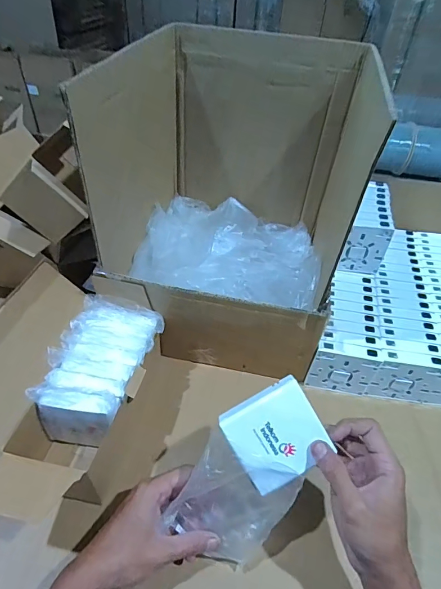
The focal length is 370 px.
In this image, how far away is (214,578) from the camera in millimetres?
381

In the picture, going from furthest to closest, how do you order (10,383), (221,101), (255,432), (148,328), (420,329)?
1. (221,101)
2. (420,329)
3. (148,328)
4. (10,383)
5. (255,432)

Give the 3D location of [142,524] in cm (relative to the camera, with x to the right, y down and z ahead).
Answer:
(-7.4, 21.8, 35.4)

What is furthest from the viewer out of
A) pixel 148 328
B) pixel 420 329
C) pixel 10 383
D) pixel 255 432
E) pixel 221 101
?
pixel 221 101

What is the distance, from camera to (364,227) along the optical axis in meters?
0.569

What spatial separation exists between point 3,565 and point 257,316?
37.6 cm

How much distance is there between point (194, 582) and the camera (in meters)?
0.378

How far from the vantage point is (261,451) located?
1.166 ft

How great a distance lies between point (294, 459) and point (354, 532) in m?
0.075

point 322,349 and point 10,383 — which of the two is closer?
point 10,383

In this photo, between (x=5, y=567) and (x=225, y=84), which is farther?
(x=225, y=84)

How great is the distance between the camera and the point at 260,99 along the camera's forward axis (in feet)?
1.908

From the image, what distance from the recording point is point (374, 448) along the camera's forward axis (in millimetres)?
354

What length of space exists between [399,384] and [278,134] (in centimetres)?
42.7

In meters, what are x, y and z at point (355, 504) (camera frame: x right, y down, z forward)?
(0.114, 0.177, 0.315)

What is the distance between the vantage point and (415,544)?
41.8cm

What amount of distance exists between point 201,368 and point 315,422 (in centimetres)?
23.9

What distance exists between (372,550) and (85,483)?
0.261 metres

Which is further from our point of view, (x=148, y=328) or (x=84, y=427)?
(x=148, y=328)

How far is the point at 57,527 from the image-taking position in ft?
1.317

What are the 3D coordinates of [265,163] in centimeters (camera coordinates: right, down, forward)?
(7.8, -22.6, 64.1)

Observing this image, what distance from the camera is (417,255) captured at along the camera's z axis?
661 millimetres

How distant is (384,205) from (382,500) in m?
0.443
